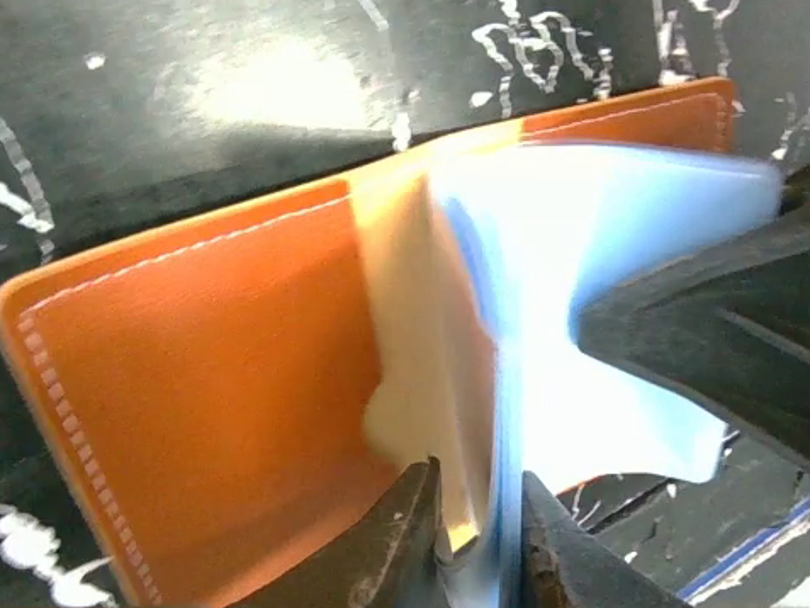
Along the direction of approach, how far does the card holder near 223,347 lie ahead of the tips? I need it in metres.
0.008
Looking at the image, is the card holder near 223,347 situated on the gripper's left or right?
left
